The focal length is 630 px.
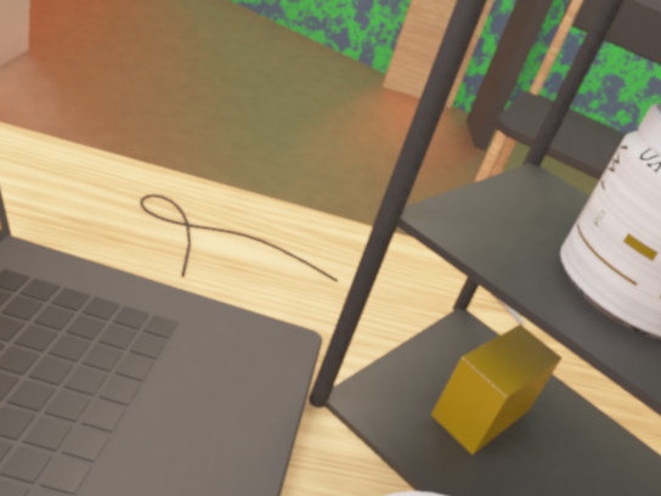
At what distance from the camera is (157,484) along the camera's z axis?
323mm

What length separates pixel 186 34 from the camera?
8.849ft

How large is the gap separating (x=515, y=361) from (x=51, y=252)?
1.039 ft

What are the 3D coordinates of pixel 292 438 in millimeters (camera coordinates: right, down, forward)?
(-21, 109, 366)

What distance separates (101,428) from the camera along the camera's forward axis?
34.0 centimetres

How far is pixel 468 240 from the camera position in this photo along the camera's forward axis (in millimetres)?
328

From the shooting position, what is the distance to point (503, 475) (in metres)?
0.390

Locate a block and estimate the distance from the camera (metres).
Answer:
(495, 387), 0.373 metres

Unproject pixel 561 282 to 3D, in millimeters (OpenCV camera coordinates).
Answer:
(122, 18, 319)

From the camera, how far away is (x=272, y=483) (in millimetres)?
339

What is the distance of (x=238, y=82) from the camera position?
243.9 centimetres

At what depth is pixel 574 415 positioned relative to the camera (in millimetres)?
455
